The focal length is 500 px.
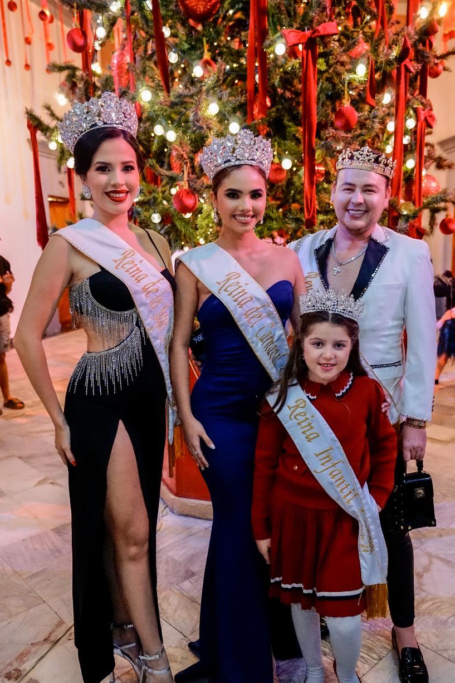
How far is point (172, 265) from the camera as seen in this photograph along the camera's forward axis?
1632 millimetres

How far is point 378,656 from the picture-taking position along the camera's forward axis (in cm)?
159

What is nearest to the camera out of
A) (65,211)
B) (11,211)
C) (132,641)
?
(132,641)

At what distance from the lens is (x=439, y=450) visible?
10.6 feet

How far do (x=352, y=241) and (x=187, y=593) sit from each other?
1.44m

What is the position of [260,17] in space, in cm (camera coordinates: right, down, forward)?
(13, -128, 204)

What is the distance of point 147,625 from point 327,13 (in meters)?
2.48

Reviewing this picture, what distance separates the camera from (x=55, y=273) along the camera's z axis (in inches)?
49.5

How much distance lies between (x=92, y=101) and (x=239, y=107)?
1.57 m

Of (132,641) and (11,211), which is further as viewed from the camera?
(11,211)

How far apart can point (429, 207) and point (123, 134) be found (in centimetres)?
180

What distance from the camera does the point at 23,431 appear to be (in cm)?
387

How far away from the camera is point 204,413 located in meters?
1.34

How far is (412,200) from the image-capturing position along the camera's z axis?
291 cm

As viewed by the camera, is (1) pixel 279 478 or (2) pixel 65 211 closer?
(1) pixel 279 478

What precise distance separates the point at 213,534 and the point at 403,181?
233 cm

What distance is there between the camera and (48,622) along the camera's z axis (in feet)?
5.97

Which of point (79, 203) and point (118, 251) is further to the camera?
point (79, 203)

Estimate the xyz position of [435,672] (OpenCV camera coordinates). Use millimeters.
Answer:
(646, 1028, 1502)

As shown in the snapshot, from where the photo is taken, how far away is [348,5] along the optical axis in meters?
2.82

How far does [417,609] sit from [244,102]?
2.47m

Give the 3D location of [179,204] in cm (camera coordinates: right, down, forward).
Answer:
(-21, -59, 220)

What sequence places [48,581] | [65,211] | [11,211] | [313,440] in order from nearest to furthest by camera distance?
1. [313,440]
2. [48,581]
3. [11,211]
4. [65,211]
